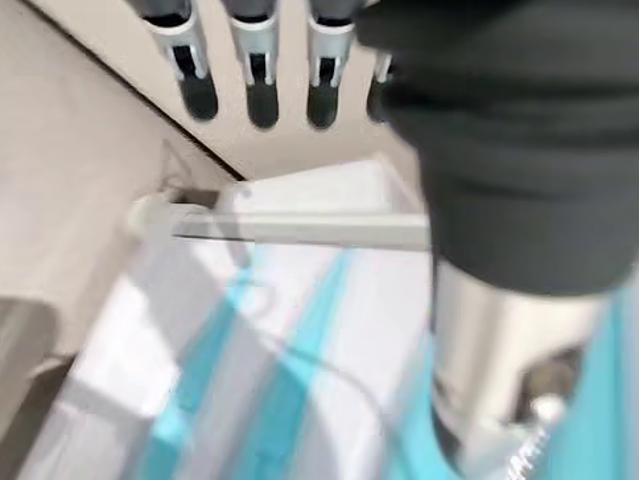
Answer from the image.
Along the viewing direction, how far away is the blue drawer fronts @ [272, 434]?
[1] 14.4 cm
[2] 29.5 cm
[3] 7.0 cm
[2] 29.5 cm
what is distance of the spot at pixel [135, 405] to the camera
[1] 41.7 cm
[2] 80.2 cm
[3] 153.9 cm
[1] 41.7 cm
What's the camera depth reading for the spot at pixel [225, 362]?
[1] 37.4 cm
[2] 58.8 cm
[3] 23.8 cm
[1] 37.4 cm
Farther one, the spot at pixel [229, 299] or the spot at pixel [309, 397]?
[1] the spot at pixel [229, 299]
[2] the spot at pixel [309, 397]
[1] the spot at pixel [229, 299]
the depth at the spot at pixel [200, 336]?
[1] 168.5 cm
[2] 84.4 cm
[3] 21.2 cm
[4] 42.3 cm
[4] 42.3 cm
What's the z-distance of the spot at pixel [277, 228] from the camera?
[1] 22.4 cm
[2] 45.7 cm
[2] 45.7 cm
